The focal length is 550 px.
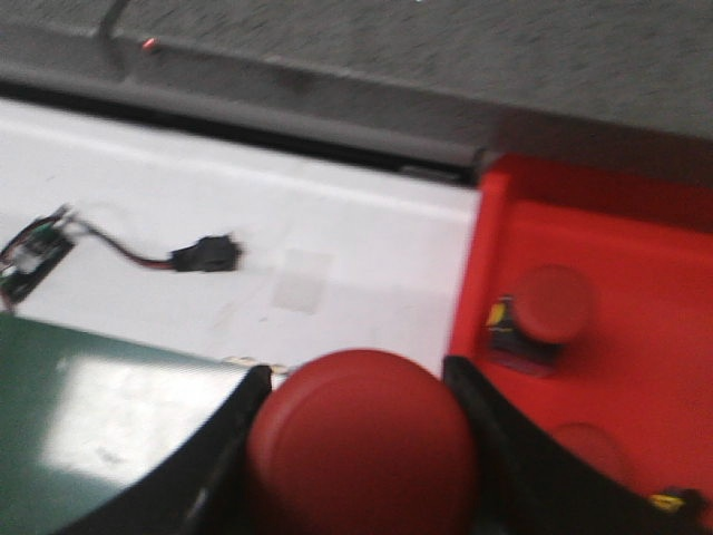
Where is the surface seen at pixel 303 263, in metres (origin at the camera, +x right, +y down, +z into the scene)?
(-0.032, 0.006, 0.353)

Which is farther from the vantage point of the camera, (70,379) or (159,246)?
(159,246)

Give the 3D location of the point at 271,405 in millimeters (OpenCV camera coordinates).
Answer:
(-13, 24, 89)

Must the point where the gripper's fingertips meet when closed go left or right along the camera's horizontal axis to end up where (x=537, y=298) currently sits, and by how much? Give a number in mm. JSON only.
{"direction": "right", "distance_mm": 83}

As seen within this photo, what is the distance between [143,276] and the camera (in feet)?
1.16

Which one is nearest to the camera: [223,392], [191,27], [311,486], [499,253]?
[311,486]

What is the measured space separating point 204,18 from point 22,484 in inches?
9.92

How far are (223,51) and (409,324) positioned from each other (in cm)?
18.9

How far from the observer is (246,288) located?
347 mm

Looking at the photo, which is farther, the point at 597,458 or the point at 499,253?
the point at 499,253

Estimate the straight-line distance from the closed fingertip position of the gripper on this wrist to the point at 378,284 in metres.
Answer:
0.23

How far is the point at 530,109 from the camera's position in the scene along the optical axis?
281 mm

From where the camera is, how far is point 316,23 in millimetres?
309

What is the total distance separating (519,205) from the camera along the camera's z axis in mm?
360

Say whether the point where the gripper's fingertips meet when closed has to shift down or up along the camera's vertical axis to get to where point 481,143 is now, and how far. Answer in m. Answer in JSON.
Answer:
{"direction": "up", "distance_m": 0.096}

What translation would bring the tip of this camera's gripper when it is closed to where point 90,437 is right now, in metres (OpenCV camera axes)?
(-0.119, 0.049, 0.128)

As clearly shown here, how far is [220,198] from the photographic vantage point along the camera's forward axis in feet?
1.23

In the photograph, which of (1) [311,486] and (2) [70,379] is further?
(2) [70,379]

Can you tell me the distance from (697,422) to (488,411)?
274mm

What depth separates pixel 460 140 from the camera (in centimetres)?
31.9

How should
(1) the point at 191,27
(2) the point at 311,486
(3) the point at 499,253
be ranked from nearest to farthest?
(2) the point at 311,486
(1) the point at 191,27
(3) the point at 499,253

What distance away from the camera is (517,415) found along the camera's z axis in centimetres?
8.8

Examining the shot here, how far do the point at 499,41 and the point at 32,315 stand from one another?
1.053ft

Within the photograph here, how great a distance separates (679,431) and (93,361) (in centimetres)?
30.2

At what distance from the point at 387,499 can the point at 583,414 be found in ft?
0.84

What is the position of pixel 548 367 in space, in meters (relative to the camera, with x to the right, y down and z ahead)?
(0.103, 0.059, 0.291)

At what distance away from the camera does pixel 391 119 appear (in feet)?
1.04
